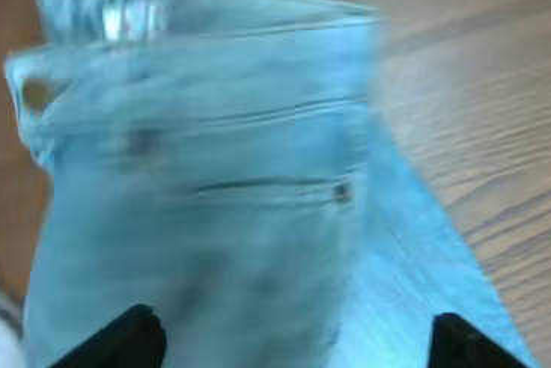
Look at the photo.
Is the pointing axis of your fingers within 1 inch of the denim? Answer yes or no.

No

Tool tip moves 10 inches along its heading. Still short of the denim afterwards? Answer yes or no.

No

